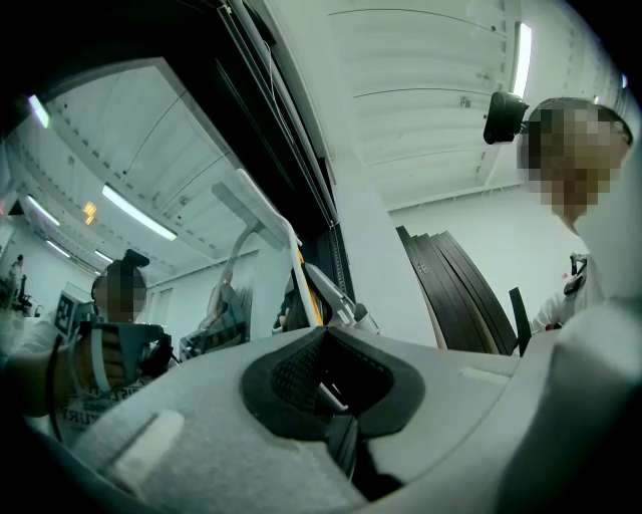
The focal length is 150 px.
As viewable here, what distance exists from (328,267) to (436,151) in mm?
1820

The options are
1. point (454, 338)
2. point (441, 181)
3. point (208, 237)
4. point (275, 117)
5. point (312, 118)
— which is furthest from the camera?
point (208, 237)

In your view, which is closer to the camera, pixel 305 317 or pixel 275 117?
pixel 305 317

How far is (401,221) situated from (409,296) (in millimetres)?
1569

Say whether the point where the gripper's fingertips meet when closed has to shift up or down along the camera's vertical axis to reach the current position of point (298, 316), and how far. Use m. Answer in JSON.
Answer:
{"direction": "down", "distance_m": 0.031}

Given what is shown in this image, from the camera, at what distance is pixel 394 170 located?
4.837 ft

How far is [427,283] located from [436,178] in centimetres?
176.6

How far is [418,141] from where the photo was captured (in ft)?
3.82

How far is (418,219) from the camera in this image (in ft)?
5.62

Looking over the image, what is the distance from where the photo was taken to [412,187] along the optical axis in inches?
65.47

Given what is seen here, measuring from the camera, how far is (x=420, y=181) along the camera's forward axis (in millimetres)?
1580

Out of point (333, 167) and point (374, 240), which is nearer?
point (374, 240)

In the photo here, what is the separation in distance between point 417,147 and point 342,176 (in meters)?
1.11

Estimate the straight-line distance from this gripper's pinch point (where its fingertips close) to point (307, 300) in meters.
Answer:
0.08

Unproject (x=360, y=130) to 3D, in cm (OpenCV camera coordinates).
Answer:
(32.3, -110.9, 110.4)

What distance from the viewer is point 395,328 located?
1.438 ft

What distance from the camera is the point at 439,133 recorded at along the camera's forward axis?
105.4 centimetres

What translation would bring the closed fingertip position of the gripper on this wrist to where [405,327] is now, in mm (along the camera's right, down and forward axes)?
(258, 185, 322)

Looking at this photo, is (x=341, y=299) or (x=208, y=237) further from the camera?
(x=208, y=237)

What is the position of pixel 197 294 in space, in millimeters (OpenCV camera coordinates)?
(-2376, 747, 2307)

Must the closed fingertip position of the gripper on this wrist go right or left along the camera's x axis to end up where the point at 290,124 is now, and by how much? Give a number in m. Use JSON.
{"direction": "left", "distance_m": 0.092}

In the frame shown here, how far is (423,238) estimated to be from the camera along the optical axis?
73.3 centimetres

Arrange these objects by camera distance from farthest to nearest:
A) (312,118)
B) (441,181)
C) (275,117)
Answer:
(441,181)
(312,118)
(275,117)

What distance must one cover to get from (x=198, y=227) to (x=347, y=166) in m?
2.18

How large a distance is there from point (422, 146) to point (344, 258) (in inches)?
63.27

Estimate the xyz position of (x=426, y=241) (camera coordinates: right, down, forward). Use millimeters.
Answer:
(549, -72, 721)

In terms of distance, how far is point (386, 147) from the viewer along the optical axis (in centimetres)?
125.1
